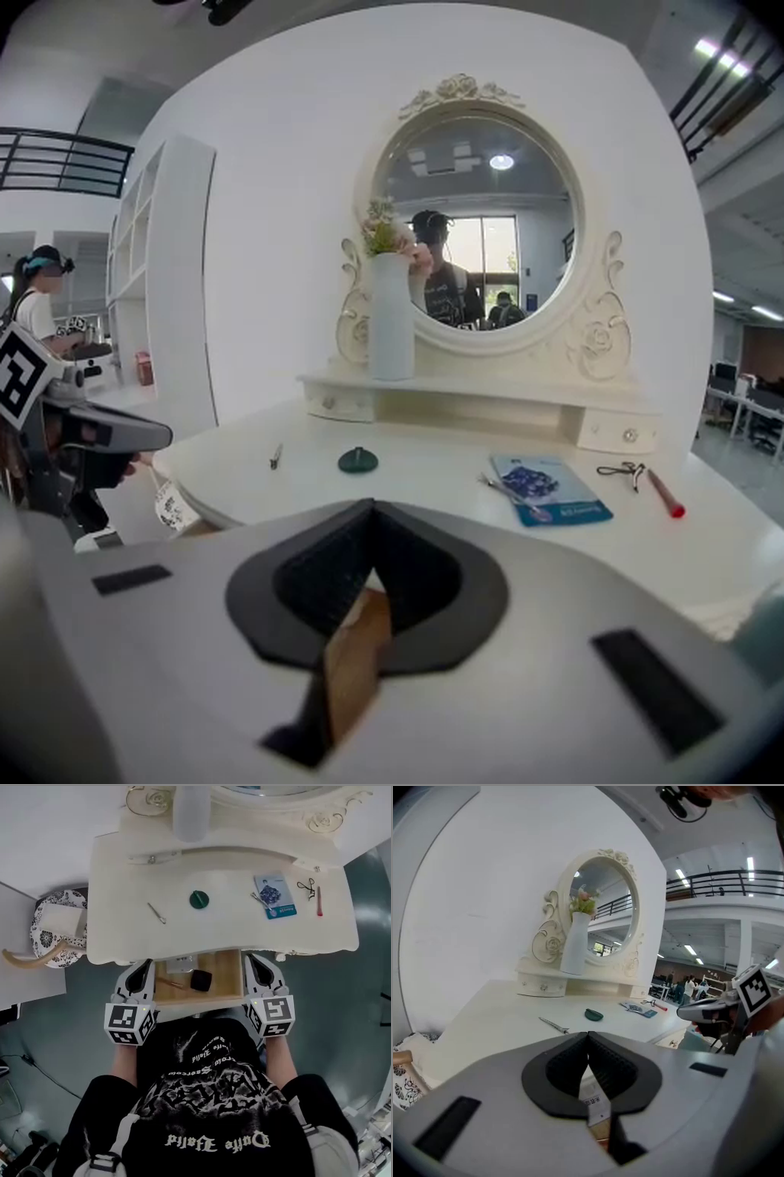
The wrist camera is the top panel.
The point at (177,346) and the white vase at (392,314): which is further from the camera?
The point at (177,346) is deeper.
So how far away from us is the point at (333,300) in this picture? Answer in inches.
Maybe 22.9 inches.
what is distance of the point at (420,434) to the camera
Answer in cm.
41.7 centimeters, roughly.
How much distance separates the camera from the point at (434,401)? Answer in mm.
Roughly 512 millimeters.
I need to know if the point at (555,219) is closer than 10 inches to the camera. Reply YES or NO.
NO.
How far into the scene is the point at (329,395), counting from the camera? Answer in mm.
Around 464 millimeters.
